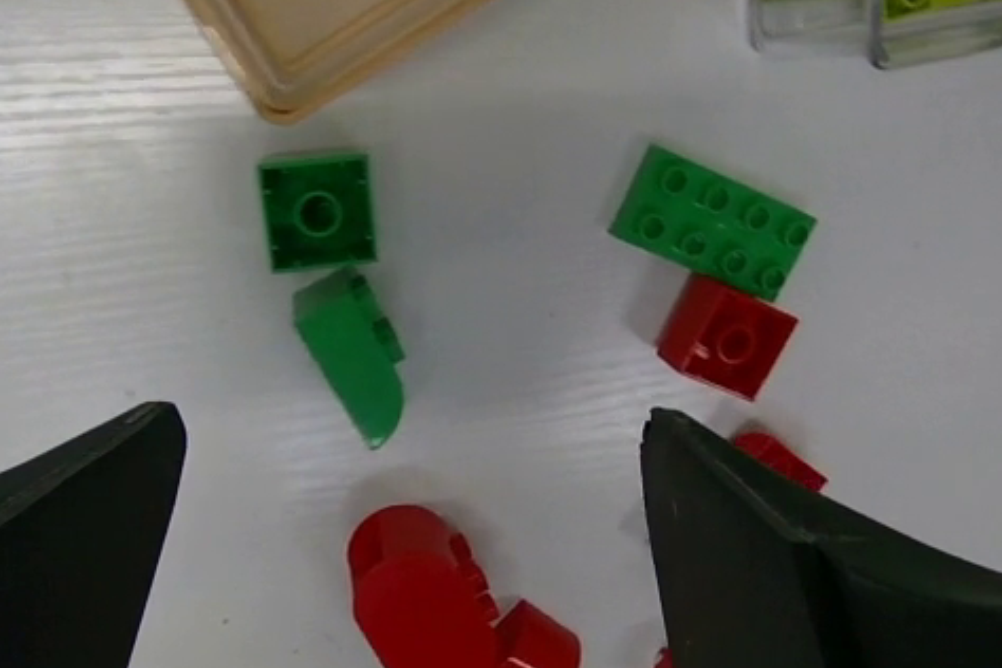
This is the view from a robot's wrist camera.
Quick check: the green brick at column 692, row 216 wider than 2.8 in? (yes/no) no
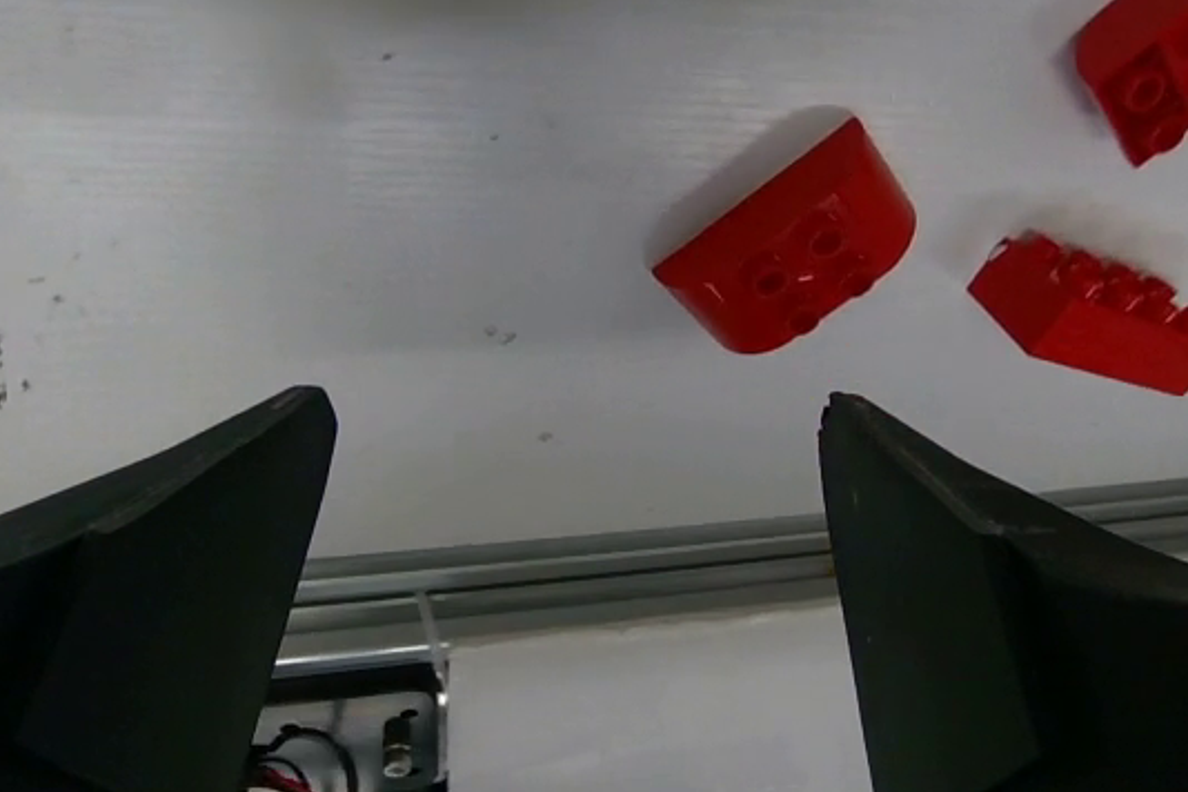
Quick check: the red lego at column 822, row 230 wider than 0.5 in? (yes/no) yes
